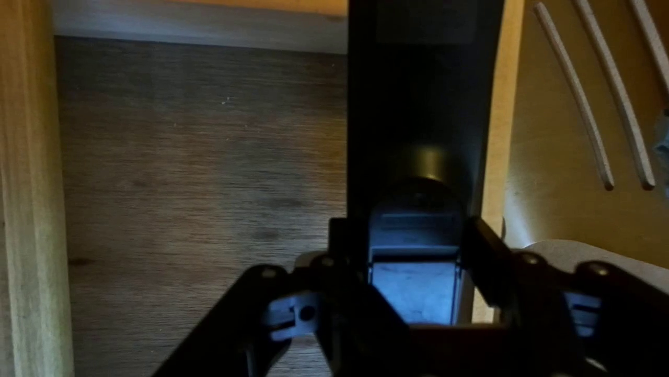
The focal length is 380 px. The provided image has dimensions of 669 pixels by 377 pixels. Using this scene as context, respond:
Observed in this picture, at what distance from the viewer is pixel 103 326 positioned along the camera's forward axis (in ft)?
0.81

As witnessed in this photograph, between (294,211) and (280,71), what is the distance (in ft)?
0.29

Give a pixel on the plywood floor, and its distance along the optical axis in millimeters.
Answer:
(204, 183), 242 millimeters

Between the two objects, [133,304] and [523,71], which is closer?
[133,304]

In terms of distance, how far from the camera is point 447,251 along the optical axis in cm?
15.0

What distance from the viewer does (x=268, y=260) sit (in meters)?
0.26

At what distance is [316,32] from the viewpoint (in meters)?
0.20

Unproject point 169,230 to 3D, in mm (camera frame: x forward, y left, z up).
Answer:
(243, 106, -25)

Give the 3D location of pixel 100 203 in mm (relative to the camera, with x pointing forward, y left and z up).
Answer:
(236, 145, -8)

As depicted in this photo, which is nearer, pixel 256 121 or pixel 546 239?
pixel 256 121

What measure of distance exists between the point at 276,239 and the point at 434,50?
0.16 meters

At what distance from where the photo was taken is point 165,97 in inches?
9.12

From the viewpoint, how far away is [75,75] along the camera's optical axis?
224mm

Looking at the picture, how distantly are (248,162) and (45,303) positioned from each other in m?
0.13

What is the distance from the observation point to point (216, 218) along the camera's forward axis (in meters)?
0.25

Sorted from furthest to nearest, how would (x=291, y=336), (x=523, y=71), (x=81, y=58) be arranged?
1. (x=523, y=71)
2. (x=81, y=58)
3. (x=291, y=336)

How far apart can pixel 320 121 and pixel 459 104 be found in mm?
120

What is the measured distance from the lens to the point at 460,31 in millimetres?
132
